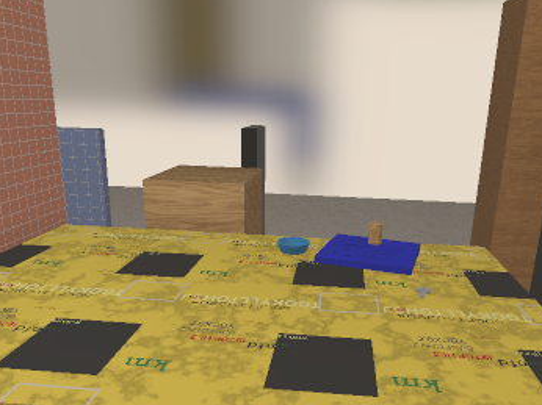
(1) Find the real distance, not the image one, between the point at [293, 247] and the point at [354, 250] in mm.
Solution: around 121 mm
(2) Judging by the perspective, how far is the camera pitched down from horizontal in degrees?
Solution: around 12°
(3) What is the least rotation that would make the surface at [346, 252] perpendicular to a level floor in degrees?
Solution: around 89°
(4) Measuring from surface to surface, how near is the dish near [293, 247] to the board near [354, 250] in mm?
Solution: around 28 mm
